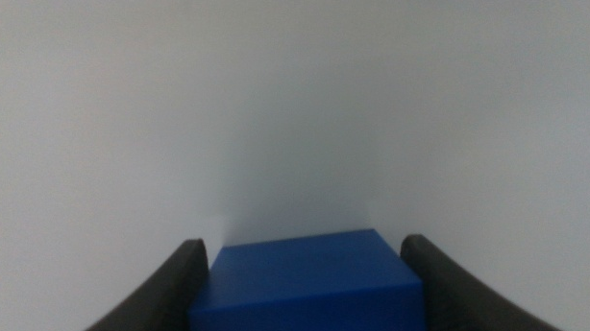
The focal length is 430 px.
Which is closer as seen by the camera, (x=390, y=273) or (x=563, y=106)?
(x=390, y=273)

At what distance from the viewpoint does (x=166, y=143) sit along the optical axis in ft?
0.489

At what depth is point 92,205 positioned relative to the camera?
149 millimetres

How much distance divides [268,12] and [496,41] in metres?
0.080

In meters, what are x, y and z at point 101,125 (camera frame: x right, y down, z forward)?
(-0.065, -0.014, 0.148)

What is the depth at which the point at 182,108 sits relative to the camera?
0.488ft

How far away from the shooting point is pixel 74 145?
0.483ft

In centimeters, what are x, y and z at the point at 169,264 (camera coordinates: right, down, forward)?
(-3.0, 2.4, 10.6)

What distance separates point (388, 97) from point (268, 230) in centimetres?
6.3

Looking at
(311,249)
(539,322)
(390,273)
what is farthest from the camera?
(311,249)

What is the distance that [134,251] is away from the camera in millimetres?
150

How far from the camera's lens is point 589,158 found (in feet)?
0.520

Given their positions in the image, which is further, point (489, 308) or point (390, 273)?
point (390, 273)

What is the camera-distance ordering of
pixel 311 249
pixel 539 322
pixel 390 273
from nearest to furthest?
pixel 539 322 < pixel 390 273 < pixel 311 249

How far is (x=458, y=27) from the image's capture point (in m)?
0.153

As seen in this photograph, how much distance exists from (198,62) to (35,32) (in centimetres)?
5.4

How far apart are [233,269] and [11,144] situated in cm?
8.8

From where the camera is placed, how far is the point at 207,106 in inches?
5.87

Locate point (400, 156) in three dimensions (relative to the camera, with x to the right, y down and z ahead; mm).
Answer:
(37, -3, 154)

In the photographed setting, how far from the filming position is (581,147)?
158mm

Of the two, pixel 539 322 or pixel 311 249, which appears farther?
pixel 311 249

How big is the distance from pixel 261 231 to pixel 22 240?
0.265ft

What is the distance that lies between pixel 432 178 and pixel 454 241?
2.4 centimetres
